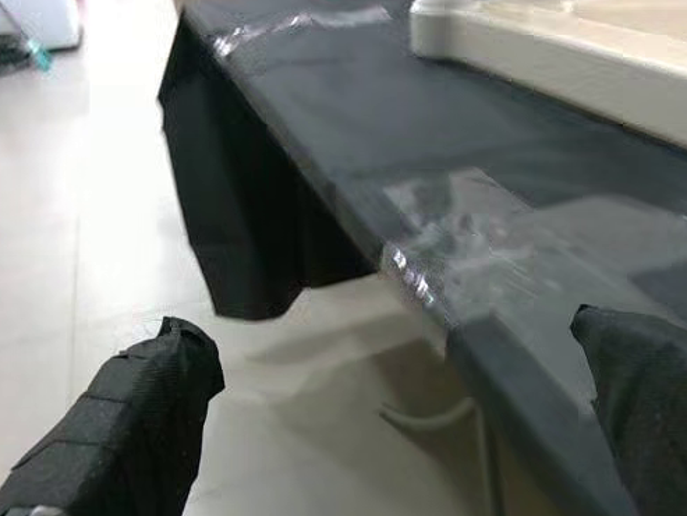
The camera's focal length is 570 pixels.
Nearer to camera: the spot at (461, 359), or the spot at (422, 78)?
the spot at (461, 359)

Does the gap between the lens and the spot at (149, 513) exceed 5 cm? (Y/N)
Y

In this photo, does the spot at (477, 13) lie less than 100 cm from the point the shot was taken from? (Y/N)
Y

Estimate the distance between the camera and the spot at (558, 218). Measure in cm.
24.0 cm

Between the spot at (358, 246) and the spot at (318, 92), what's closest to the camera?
the spot at (358, 246)

